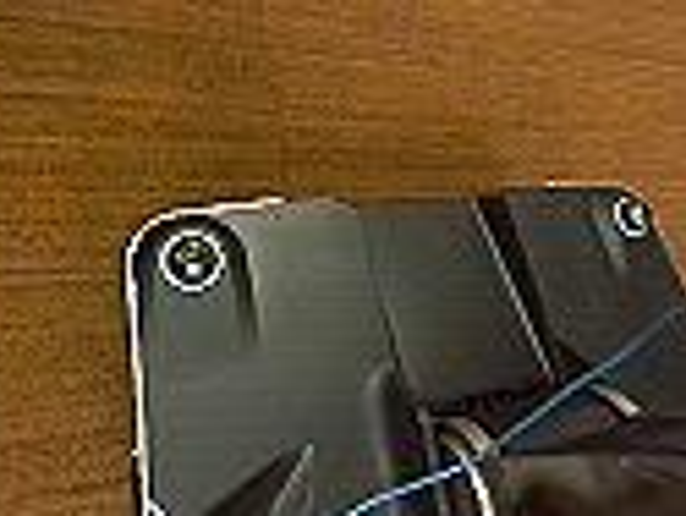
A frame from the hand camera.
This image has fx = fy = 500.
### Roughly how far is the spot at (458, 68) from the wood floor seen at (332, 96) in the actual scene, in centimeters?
25.8 centimeters

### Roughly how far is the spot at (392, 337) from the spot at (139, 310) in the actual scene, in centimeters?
24.3 centimeters

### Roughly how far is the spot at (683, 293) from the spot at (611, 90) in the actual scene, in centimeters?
56.3 centimeters

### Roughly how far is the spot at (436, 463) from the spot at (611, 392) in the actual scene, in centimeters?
18.1 centimeters

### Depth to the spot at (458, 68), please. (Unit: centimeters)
92.9 centimeters

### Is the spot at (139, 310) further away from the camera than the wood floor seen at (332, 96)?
No

